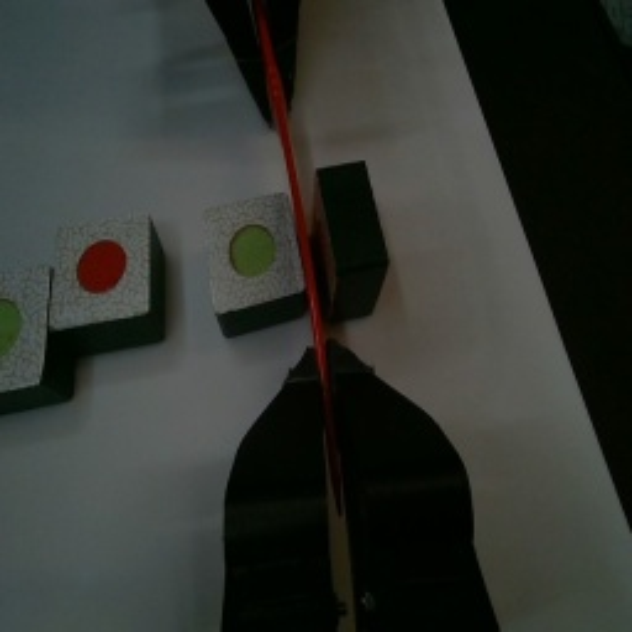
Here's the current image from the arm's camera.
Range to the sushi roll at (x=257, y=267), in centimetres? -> Around 13.8 centimetres.
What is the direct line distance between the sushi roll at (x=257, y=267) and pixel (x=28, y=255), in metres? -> Close to 0.103 metres.
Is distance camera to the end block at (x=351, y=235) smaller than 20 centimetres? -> Yes.
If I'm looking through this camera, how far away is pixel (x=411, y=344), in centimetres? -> 15.2 centimetres.
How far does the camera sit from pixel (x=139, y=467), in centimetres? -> Pixel (x=139, y=467) sits about 13.6 centimetres away.
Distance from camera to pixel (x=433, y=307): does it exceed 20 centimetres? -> No.
